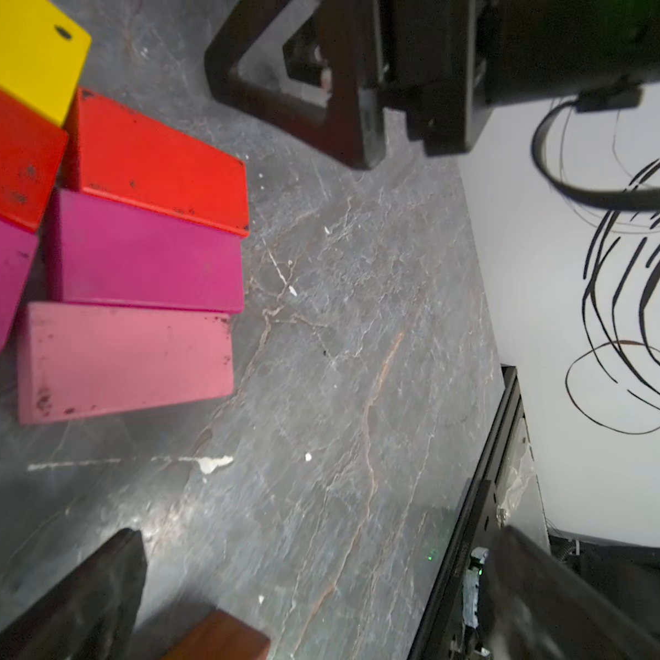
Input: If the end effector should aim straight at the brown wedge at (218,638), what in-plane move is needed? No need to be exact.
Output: You'd go 3cm to the left and 5cm down.
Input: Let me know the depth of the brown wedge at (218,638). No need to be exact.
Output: Estimated at 12cm.
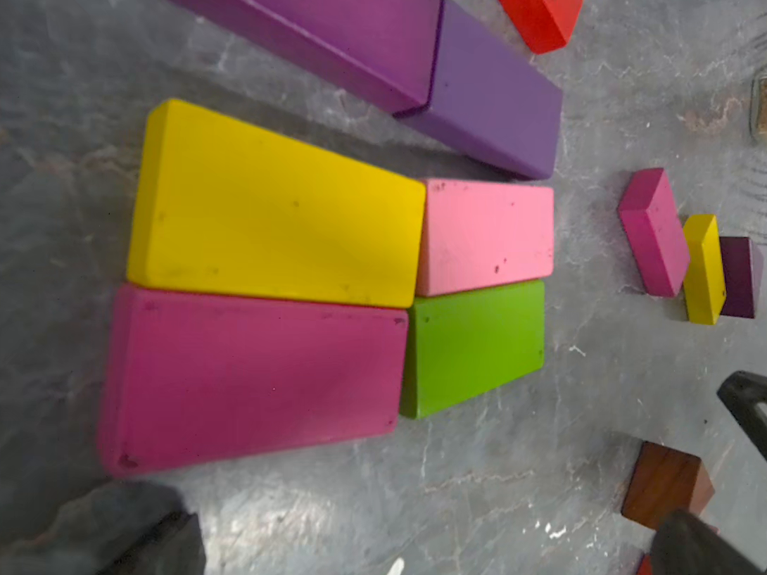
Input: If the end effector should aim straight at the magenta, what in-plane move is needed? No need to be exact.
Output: You'd go 3cm to the left and 3cm up.
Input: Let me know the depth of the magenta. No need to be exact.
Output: Estimated at 9cm.
